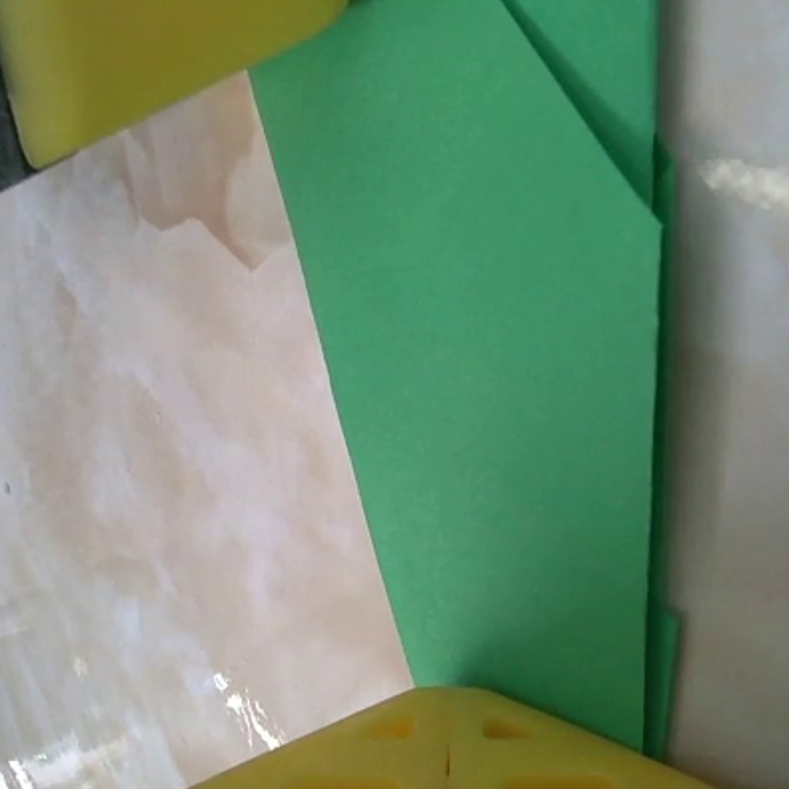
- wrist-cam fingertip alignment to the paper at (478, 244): 0.2 cm right, 5.5 cm up
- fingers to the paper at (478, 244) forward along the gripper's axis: 0.8 cm
